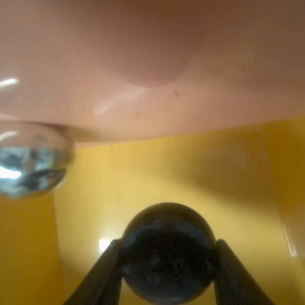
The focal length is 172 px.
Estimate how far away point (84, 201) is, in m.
0.168
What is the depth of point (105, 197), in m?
0.165
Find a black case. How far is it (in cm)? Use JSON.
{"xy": [167, 224], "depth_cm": 7.6}
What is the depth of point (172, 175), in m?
0.157
